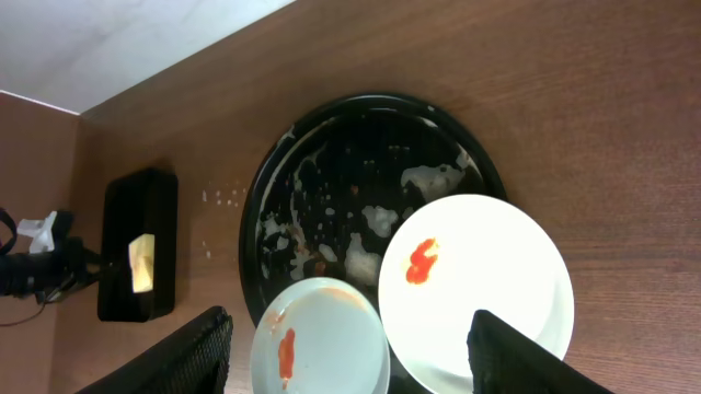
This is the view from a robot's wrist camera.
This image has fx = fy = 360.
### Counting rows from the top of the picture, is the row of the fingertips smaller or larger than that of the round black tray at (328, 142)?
The row number is larger for the fingertips.

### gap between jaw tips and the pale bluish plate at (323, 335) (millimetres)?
roughly 361 mm

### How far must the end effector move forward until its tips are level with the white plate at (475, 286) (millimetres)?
Something like 206 mm.

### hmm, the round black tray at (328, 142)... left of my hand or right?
That's left.

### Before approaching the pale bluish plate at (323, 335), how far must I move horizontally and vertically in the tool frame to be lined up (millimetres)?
Move the gripper 30 mm left and 260 mm down.

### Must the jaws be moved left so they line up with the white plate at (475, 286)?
no

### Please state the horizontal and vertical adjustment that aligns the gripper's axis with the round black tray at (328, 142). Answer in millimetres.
To center the round black tray at (328, 142) on the tool axis, the gripper moves 29 mm left and 62 mm down.

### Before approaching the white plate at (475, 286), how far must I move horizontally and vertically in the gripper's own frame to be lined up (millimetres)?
The sideways and vertical offset from the gripper's axis to the white plate at (475, 286) is 123 mm right and 151 mm down.

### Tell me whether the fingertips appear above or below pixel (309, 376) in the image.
The fingertips appear above pixel (309, 376) in the image.

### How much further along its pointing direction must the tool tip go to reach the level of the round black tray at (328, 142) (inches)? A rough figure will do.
15 in.

